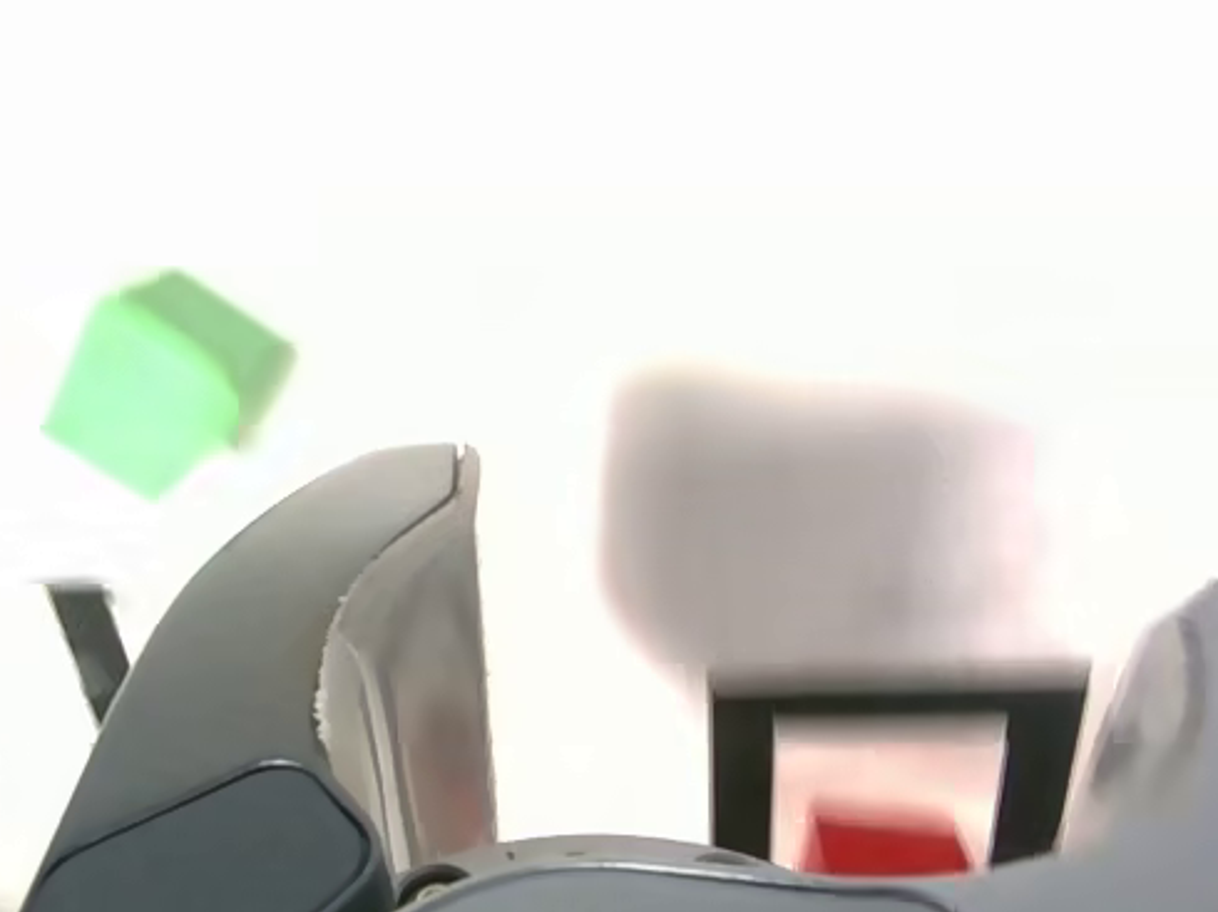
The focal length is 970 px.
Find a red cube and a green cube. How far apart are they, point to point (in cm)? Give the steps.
Red cube: at (886, 838), depth ≈ 28.5 cm
Green cube: at (162, 381), depth ≈ 21.1 cm
Offset in the image plane ≈ 22.6 cm
Depth offset = 28.5 - 21.1 = 7.4 cm
Total distance = sqrt(offset in the image plane^2 + depth offset^2) = sqrt(22.6^2 + 7.4^2) = 23.8 cm
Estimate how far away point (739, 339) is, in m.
0.228
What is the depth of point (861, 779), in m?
0.278
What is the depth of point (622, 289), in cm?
22.7
